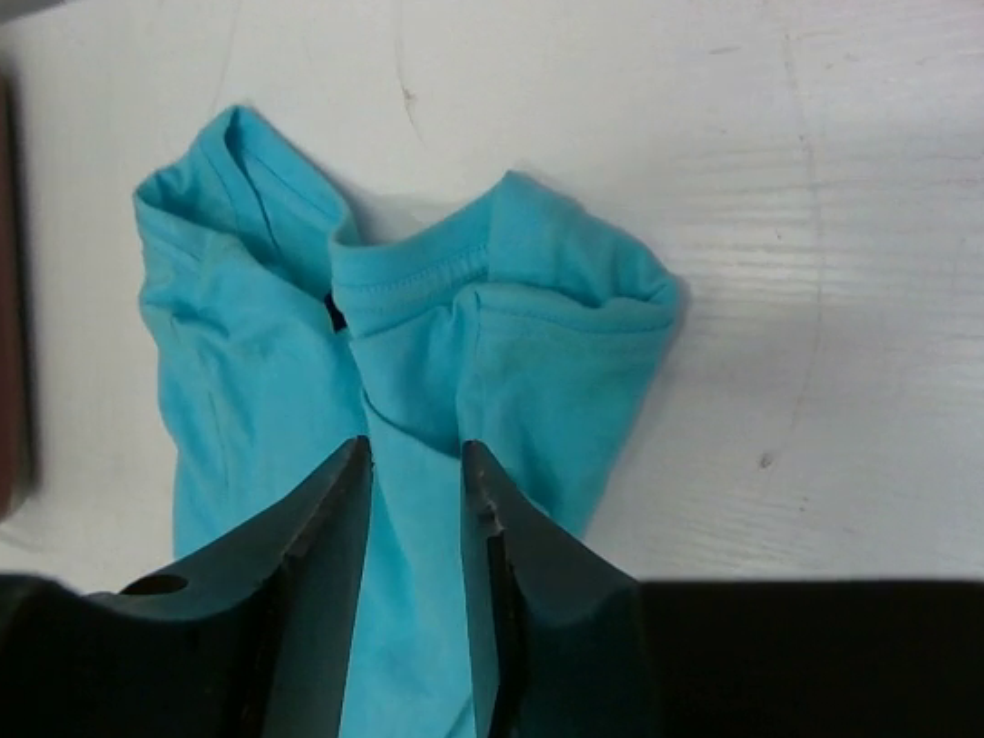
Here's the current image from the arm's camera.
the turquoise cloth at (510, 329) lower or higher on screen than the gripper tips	higher
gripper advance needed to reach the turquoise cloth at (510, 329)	6.7 cm
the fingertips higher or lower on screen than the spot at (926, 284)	lower
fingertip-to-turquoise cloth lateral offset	right: 2.6 cm
